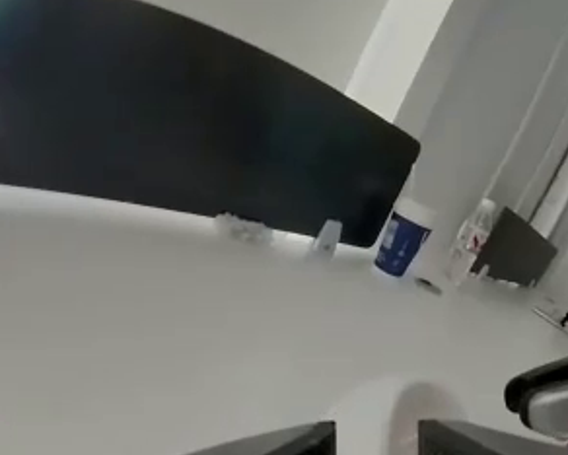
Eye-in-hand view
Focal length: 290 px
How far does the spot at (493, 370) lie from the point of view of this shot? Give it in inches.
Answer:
Close to 12.3 inches.
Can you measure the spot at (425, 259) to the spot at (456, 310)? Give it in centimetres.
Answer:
Around 28.3 centimetres.
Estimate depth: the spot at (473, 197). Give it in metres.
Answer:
Somewhere near 0.838 metres.
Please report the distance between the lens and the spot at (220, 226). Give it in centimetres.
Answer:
I'd say 44.9 centimetres.
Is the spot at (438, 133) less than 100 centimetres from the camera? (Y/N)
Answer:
Y
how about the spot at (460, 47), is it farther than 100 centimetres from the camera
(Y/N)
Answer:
N
